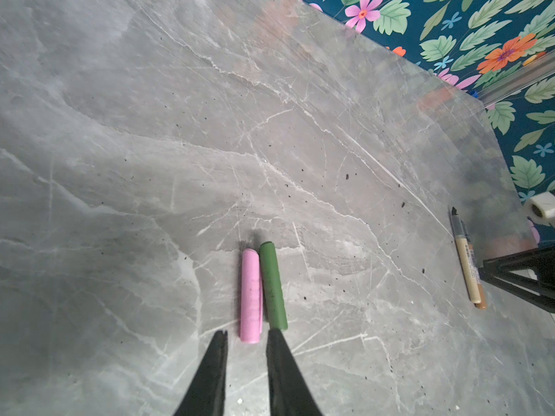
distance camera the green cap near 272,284 166 mm
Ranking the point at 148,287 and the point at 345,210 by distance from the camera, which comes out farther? the point at 345,210
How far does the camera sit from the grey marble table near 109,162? 141 mm
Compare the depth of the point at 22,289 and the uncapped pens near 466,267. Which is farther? the uncapped pens near 466,267
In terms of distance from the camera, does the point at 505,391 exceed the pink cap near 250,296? yes
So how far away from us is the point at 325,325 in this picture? 202 mm
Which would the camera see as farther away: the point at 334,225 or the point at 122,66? the point at 334,225
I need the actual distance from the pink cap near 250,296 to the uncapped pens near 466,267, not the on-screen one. 332 mm
